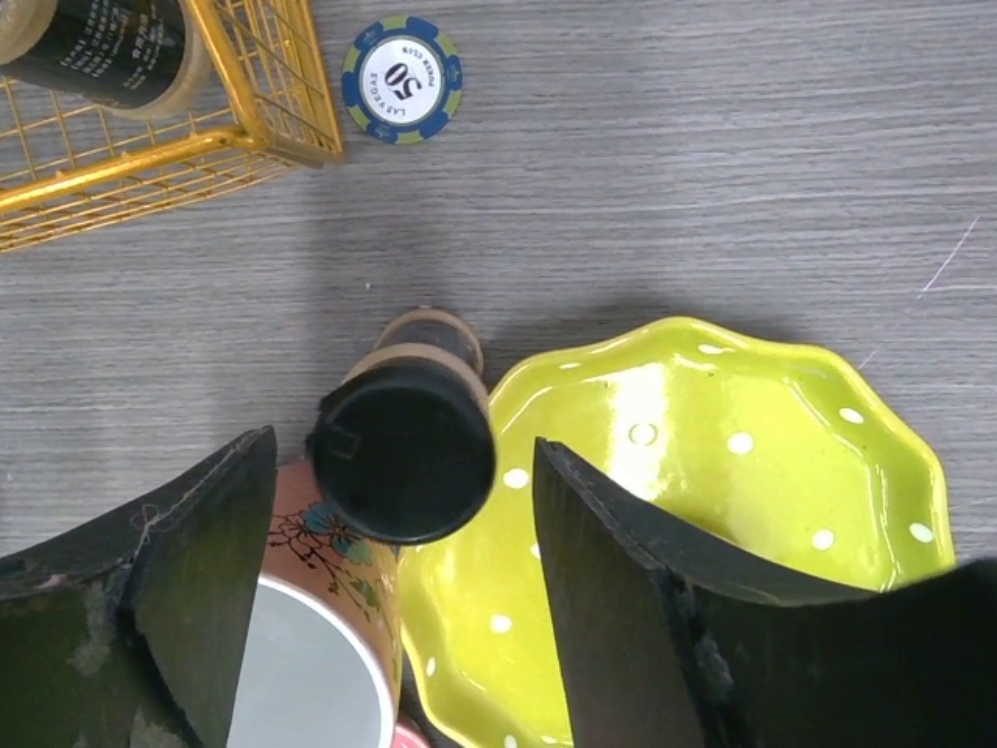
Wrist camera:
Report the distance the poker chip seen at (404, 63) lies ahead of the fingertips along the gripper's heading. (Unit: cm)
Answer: 13.8
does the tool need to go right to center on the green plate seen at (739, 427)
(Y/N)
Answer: Y.
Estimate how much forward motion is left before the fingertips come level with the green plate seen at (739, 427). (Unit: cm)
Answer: 5.4
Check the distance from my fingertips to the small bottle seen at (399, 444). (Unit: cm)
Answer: 0.4
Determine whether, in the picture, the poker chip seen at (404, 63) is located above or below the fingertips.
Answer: Above.
